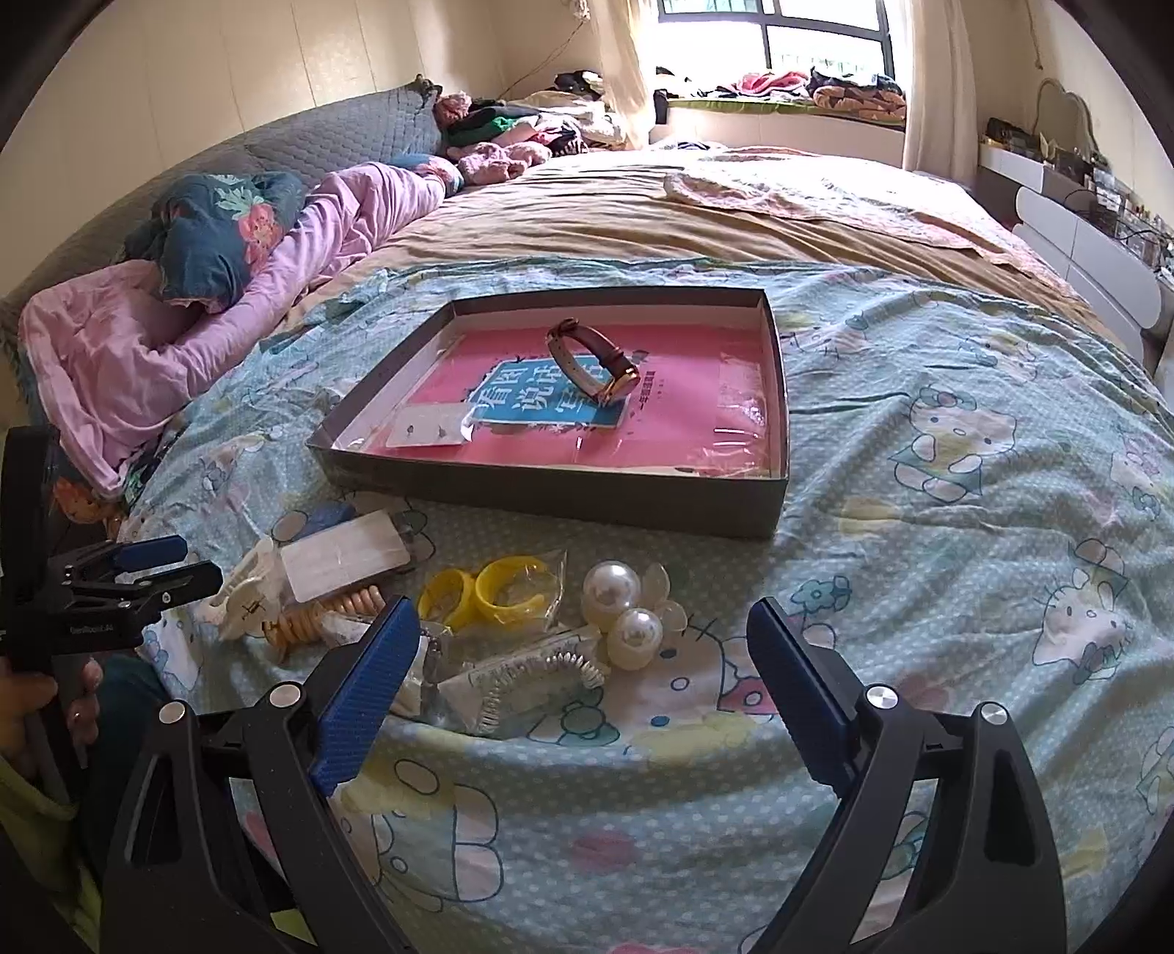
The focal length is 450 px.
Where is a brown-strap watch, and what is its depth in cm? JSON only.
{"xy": [625, 376], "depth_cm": 27.6}
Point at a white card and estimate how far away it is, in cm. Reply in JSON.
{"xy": [417, 425], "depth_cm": 30.5}
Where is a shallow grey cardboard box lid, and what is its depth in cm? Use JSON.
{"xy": [658, 501], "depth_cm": 21.1}
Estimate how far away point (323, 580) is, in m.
0.205
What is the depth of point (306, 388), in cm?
43.9
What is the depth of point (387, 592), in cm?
22.9
